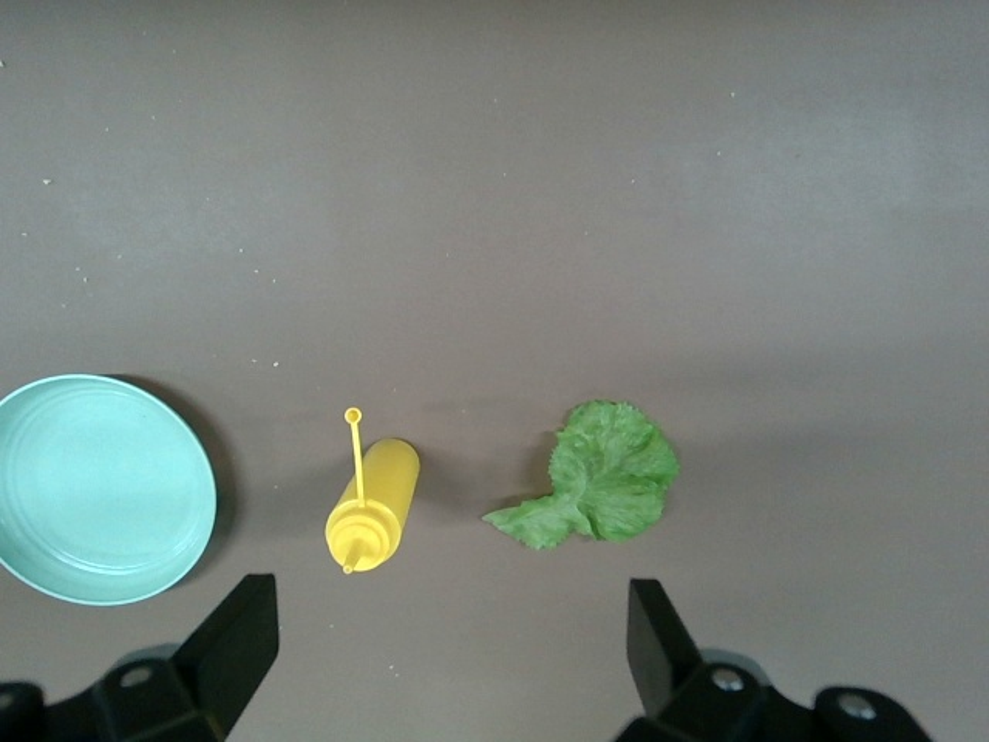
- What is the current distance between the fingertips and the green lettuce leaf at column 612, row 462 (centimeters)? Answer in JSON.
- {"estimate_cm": 36.4}
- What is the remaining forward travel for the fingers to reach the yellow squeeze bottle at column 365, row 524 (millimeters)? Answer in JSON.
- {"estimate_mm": 199}
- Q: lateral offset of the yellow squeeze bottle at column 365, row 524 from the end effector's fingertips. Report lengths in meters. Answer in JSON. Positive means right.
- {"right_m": -0.069}
